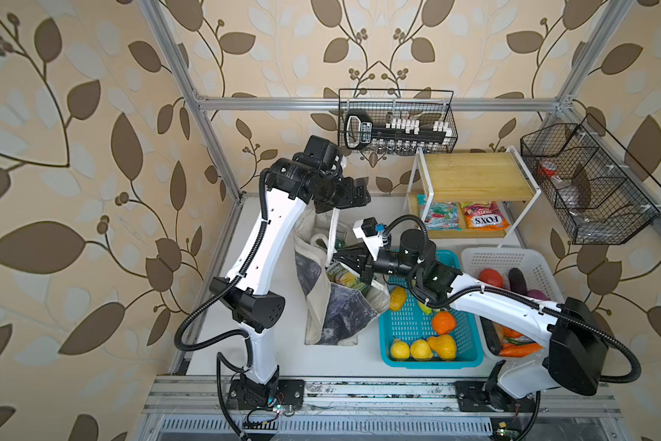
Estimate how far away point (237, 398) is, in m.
0.744
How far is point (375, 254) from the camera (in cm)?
62.8
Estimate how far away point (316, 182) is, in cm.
52.5
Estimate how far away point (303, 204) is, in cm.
51.5
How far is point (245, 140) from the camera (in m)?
1.057
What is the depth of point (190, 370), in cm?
80.0
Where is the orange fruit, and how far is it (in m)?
(444, 323), 0.821 m
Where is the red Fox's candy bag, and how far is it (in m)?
(478, 215), 0.914 m
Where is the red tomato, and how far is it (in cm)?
(490, 274), 93.6 cm
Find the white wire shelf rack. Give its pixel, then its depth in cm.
(454, 192), 77.6 cm
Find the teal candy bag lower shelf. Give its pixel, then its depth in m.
(440, 216), 0.910 m
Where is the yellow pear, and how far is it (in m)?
(445, 345), 0.781 m
